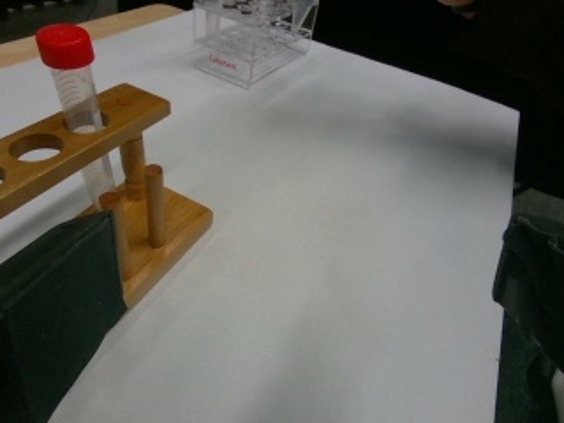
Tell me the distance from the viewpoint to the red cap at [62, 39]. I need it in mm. 156 mm
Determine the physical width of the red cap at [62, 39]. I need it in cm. 1.9 cm
